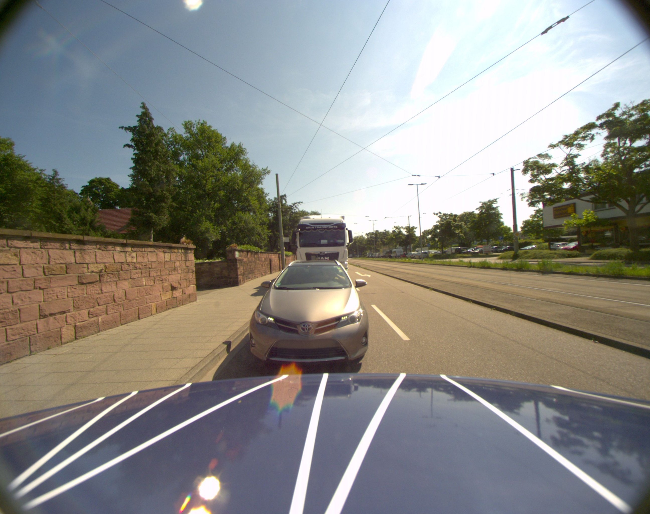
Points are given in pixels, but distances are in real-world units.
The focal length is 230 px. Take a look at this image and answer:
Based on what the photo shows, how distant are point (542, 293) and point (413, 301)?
4.35 m

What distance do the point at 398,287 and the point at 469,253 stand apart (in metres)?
43.8

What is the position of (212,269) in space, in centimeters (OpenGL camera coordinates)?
(-643, -58, -1285)

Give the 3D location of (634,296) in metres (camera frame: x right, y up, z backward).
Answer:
(8.97, -1.07, -6.63)

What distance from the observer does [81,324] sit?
14.2 ft

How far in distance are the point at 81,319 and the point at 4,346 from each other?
1055mm

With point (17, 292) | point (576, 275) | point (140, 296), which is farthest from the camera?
point (576, 275)

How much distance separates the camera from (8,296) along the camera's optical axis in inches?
132

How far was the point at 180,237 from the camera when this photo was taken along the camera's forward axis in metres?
36.2

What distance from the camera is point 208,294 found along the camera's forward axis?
10.8 meters

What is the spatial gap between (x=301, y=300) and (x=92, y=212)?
27159 millimetres

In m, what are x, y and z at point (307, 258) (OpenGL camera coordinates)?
(-0.88, 0.05, -10.59)

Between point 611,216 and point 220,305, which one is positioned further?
point 611,216

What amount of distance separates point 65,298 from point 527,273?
18.0 meters

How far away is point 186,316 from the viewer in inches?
251

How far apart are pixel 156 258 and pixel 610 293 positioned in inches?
541

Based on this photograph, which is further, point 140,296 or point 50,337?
point 140,296

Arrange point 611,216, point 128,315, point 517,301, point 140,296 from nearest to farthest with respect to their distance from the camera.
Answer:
point 128,315
point 140,296
point 517,301
point 611,216

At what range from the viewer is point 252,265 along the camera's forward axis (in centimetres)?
1557

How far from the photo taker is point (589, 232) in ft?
86.8

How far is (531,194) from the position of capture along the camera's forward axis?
18954mm

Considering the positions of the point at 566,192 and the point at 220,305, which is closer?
the point at 220,305

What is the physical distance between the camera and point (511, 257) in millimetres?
26120
